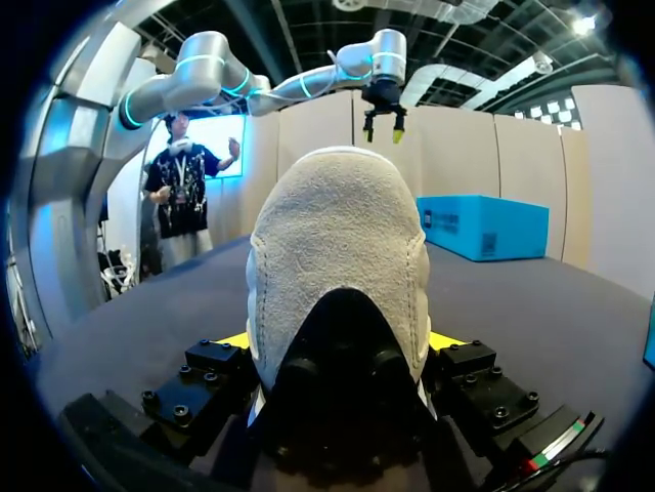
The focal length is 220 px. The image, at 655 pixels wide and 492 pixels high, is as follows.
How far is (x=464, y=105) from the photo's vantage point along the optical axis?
12.425 ft

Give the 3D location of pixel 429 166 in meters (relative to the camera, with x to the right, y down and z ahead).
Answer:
(0.789, -0.771, 1.725)

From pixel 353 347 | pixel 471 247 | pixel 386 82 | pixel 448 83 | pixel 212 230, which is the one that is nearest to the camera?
pixel 353 347

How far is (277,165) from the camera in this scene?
75.22 inches

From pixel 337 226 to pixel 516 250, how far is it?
52.4 cm

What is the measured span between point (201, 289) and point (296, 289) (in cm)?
26.2

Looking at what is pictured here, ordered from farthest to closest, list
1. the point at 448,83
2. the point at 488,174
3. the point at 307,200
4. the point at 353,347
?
the point at 448,83
the point at 488,174
the point at 307,200
the point at 353,347

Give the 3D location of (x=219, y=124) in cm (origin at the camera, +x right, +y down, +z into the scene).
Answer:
(-119.2, -124.2, 158.3)

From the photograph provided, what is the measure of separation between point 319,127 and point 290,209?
1.88 metres

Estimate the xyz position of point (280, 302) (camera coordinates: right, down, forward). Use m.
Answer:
(-0.023, 0.019, 0.078)

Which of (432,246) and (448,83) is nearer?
(432,246)

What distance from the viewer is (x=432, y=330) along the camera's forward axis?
178 millimetres

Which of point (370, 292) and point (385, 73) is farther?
point (385, 73)

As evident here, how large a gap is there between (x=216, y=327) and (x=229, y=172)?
6.638 ft

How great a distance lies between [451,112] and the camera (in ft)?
4.97

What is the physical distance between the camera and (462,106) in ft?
12.60

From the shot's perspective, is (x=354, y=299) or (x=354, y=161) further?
(x=354, y=161)

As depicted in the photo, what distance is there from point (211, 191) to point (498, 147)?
2.78 meters

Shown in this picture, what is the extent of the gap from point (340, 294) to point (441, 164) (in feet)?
6.60

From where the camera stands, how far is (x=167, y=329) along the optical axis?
0.15 meters

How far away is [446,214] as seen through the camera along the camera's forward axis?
19.99 inches

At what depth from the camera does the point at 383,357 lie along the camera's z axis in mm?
60

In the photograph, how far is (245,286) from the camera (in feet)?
0.92
